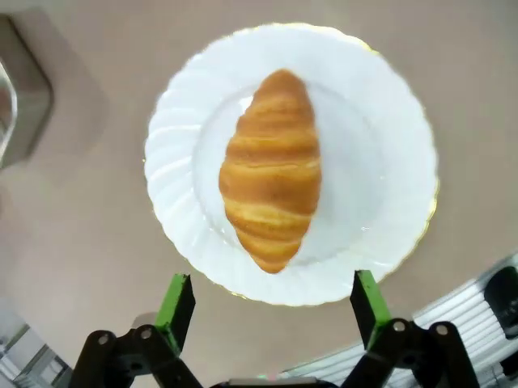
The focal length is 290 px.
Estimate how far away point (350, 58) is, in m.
0.166
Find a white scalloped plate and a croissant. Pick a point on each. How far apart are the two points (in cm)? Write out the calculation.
White scalloped plate: at (388, 162), depth ≈ 19.1 cm
Croissant: at (270, 169), depth ≈ 16.9 cm
Offset in the image plane ≈ 8.5 cm
Depth offset = 19.1 − 16.9 = 2.2 cm
Distance = √(offset in the image plane² + depth offset²) = √(8.5² + 2.2²) = 8.8 cm
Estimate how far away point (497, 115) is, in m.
0.167
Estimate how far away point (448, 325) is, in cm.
8.2
